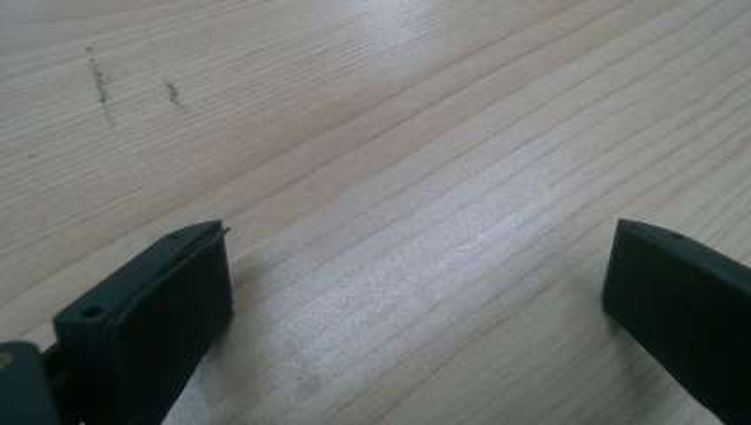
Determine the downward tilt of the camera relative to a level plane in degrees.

64

